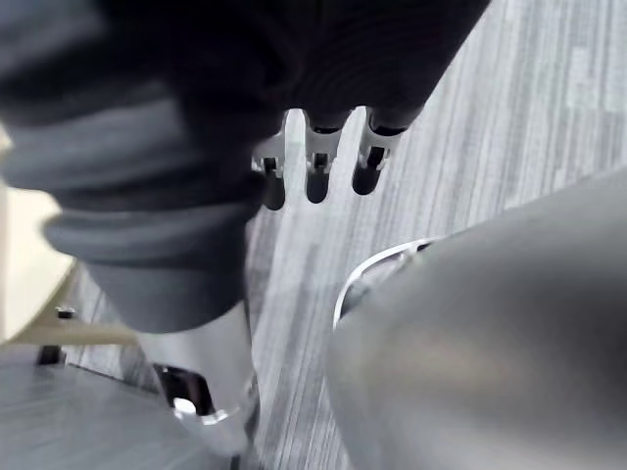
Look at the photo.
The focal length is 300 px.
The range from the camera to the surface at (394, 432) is 5.5 inches.
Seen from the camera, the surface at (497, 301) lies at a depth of 3.2 inches.
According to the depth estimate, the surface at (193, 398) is 2.7 inches from the camera.
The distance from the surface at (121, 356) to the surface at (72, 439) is 11.4 inches.
